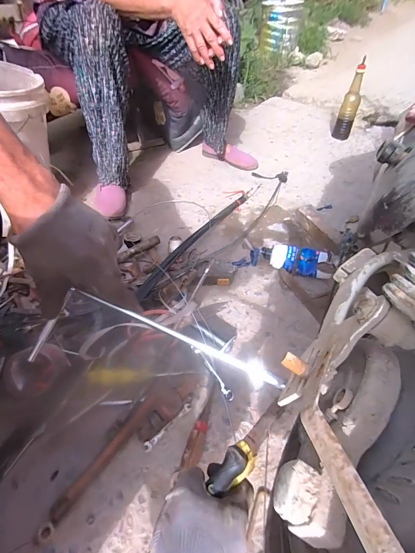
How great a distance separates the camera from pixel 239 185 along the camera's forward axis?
3.724 feet

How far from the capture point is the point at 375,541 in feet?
0.456

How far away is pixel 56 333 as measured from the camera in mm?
643

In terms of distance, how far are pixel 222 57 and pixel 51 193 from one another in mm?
630

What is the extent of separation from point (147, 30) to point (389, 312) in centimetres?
111.1

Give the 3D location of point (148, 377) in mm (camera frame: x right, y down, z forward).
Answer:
(-113, 192, 580)

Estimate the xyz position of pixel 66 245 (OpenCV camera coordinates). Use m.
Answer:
(-0.142, -0.031, 0.306)

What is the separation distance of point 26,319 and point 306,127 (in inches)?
60.72

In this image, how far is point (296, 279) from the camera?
2.534 feet

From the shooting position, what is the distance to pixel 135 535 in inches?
17.01

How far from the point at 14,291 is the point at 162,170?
0.700 meters

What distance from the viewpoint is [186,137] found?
126.4 centimetres

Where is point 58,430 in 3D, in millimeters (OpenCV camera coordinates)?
(-252, 261, 518)

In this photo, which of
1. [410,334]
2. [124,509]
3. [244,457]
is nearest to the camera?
[410,334]

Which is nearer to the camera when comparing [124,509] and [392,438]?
[392,438]

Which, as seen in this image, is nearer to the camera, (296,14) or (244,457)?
(244,457)

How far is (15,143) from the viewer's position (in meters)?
0.300

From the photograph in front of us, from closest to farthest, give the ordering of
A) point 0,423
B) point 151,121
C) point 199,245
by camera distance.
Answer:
point 0,423
point 199,245
point 151,121

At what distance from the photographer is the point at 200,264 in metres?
0.771

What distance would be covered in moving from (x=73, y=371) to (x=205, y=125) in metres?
0.984

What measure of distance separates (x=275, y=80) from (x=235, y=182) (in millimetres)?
1417

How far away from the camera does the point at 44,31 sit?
2.888 ft

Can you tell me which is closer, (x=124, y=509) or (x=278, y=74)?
(x=124, y=509)
